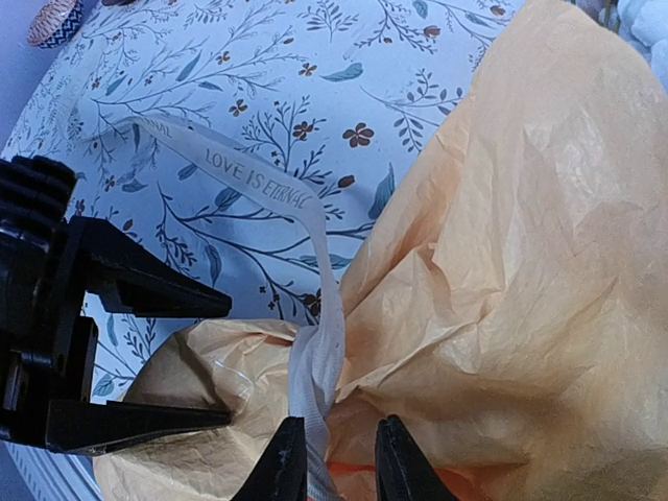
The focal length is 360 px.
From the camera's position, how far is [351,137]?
19.7 centimetres

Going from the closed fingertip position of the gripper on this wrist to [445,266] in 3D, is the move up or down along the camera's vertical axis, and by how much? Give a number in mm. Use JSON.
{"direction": "up", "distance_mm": 47}

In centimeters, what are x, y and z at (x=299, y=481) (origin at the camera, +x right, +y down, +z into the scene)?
(-0.8, 4.9, 6.4)

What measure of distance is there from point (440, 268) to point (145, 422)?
12.3cm

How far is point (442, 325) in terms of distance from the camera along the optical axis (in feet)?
0.298

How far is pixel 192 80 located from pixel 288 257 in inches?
7.03

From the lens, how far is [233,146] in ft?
0.724

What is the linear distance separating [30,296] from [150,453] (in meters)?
0.111

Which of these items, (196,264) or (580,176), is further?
(196,264)

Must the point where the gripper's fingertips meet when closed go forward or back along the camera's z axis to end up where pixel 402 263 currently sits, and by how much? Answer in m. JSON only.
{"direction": "forward", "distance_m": 0.031}

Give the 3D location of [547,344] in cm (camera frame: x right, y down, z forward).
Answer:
(5.2, 2.4, 7.5)

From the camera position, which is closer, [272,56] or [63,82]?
[272,56]

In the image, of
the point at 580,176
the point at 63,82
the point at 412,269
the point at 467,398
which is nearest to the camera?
the point at 580,176

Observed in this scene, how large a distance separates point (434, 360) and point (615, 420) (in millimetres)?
53

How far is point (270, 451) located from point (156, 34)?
0.391 m

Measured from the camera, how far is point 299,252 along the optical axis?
0.190 meters

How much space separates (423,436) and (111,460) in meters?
0.151

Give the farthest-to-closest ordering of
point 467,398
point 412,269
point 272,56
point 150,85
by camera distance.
1. point 150,85
2. point 272,56
3. point 412,269
4. point 467,398

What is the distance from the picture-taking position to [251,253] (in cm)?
19.9

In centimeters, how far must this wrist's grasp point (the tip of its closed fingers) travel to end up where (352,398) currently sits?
1.8

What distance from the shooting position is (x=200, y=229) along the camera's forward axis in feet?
0.700

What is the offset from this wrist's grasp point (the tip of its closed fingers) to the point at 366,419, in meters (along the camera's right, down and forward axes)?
(0.009, 0.005, 0.017)

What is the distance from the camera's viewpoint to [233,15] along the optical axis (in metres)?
0.261

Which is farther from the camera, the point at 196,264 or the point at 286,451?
the point at 196,264

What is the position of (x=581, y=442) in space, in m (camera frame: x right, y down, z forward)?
(0.066, 0.052, 0.070)

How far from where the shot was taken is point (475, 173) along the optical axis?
9.9cm

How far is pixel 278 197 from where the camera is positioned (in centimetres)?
20.0
